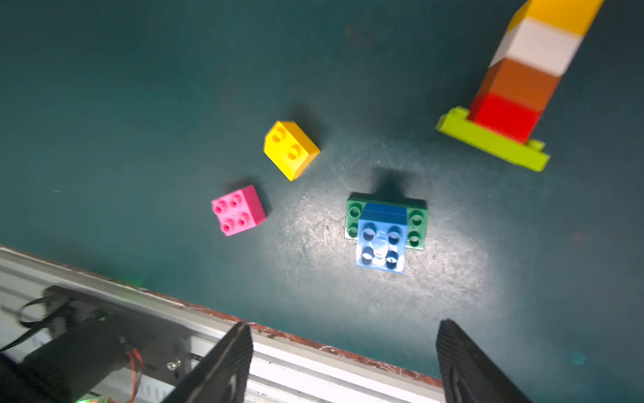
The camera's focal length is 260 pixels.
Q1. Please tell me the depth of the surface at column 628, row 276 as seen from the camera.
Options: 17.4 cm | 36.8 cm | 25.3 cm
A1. 17.4 cm

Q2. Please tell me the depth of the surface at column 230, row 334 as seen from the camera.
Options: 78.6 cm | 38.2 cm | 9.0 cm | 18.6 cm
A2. 9.0 cm

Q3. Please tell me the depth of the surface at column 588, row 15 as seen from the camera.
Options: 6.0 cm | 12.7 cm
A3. 12.7 cm

